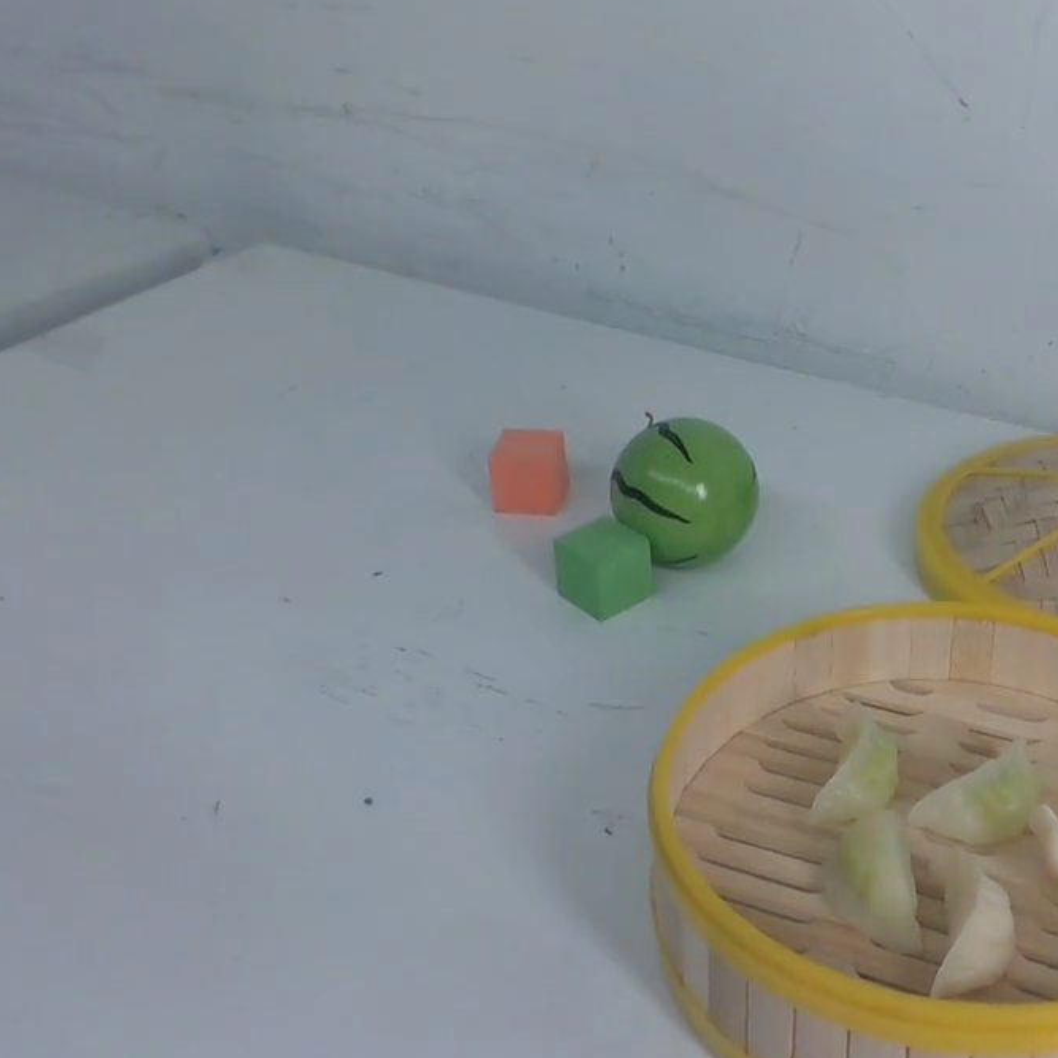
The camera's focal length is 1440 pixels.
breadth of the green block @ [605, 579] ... 2.1 inches
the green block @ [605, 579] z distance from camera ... 27.8 inches
